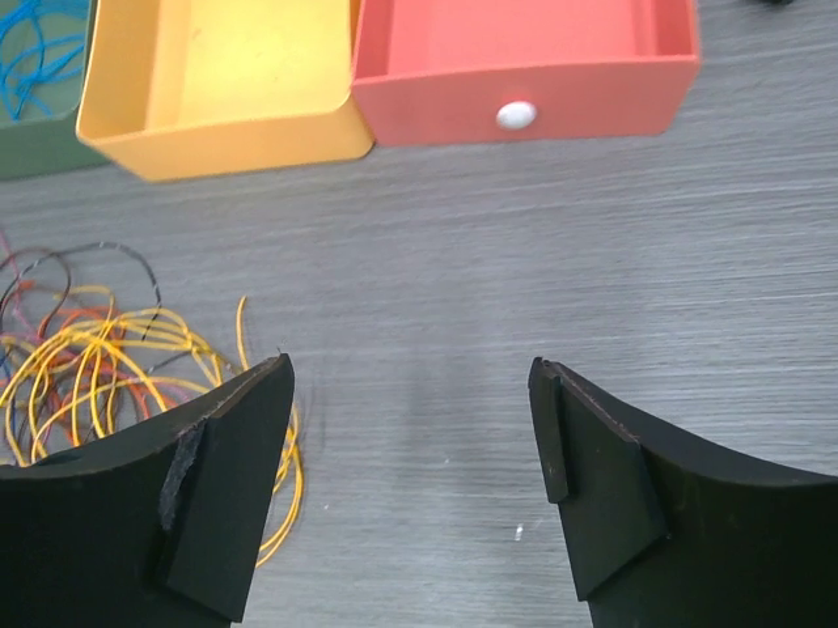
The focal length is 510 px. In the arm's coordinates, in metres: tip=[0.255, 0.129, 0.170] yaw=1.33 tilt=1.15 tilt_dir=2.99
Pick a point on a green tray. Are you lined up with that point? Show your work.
Green tray: pixel (39, 144)
Going straight down, the gripper lands at: (471, 415)
Error right in the picture: about -0.289 m
Error up in the picture: about 0.183 m
Picture right, in the arm's axes = (cos(yaw), sin(yaw)) = (cos(1.33), sin(1.33)) = (0.238, 0.971)
Picture up, in the arm's axes = (-sin(yaw), cos(yaw)) = (-0.971, 0.238)
Move = error right * picture right + error up * picture up = -0.289 * (0.238, 0.971) + 0.183 * (-0.971, 0.238) = (-0.246, -0.237) m
Goal = tip + move = (0.255, 0.129) + (-0.246, -0.237) = (0.009, -0.108) m
Distance to move = sqrt((-0.246)^2 + (-0.237)^2) = 0.342 m
Lined up (within 0.02 m)? 0.342 >= 0.02, so no
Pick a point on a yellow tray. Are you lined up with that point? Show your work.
Yellow tray: pixel (202, 88)
Going straight down, the gripper lands at: (471, 415)
Error right in the picture: about -0.197 m
Error up in the picture: about 0.243 m
Picture right, in the arm's axes = (cos(yaw), sin(yaw)) = (cos(1.33), sin(1.33)) = (0.238, 0.971)
Picture up, in the arm's axes = (-sin(yaw), cos(yaw)) = (-0.971, 0.238)
Move = error right * picture right + error up * picture up = -0.197 * (0.238, 0.971) + 0.243 * (-0.971, 0.238) = (-0.283, -0.133) m
Goal = tip + move = (0.255, 0.129) + (-0.283, -0.133) = (-0.028, -0.004) m
Distance to move = sqrt((-0.283)^2 + (-0.133)^2) = 0.313 m
Lined up (within 0.02 m)? 0.313 >= 0.02, so no
